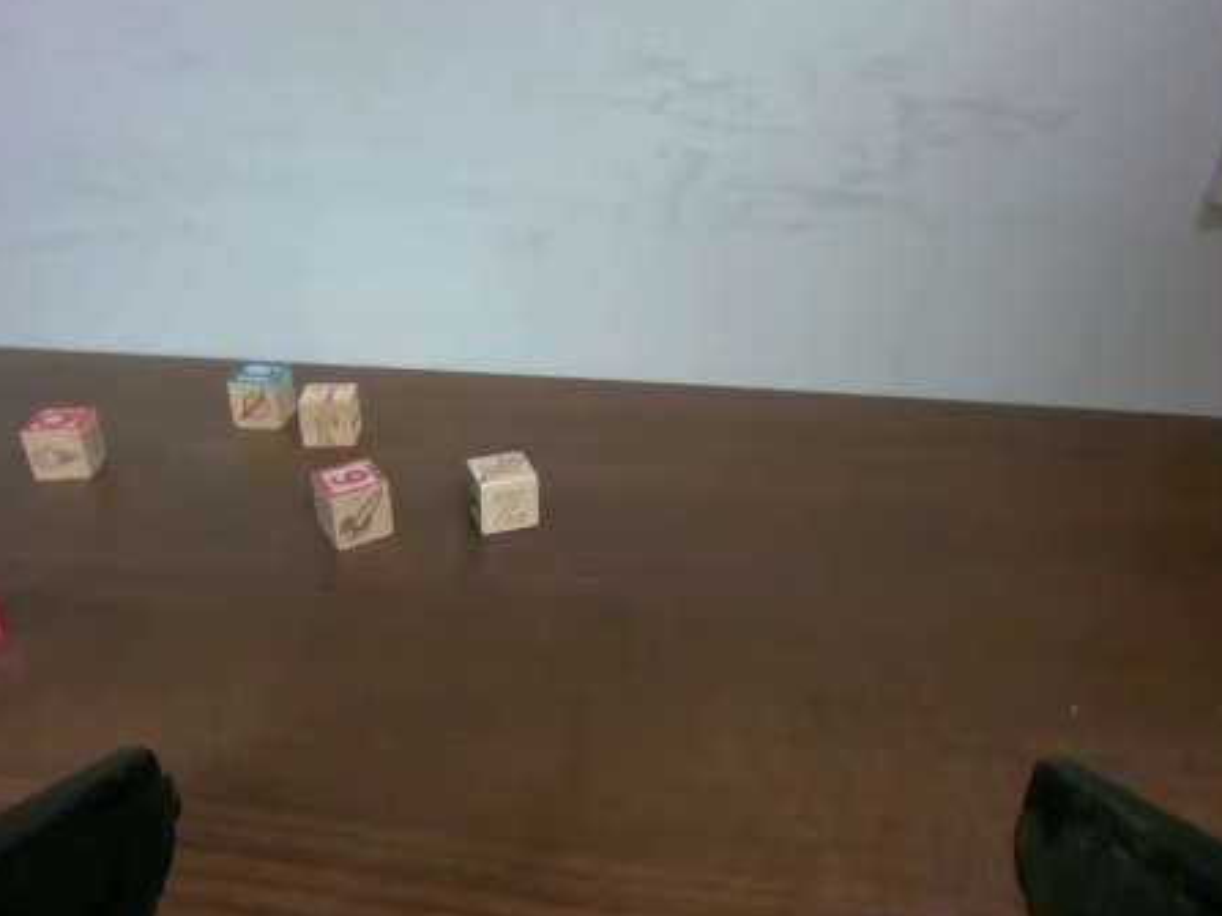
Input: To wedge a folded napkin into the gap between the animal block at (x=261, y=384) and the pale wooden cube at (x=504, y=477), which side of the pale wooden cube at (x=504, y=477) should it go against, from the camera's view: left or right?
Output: Left
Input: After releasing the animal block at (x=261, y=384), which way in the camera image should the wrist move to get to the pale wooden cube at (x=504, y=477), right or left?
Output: Right
